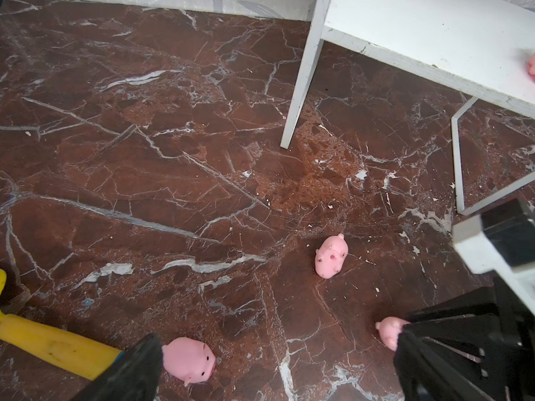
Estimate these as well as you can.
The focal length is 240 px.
Input: with the yellow shovel stationary, does the gripper need to move left to line up with it?
Output: yes
Input: Based on the image, should the gripper go left or right to retreat from the pink pig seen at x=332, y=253?
Output: left
Input: Should the yellow shovel go down or up in the frame in order to reach the pink pig?
Output: up
Input: Identify the direction, left or right, in which the pink toy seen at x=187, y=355 must move to be horizontally centred in the picture.
Output: right
Input: Considering only the image's vertical axis, to reach the pink pig, which way does the pink toy need to move?
Output: up
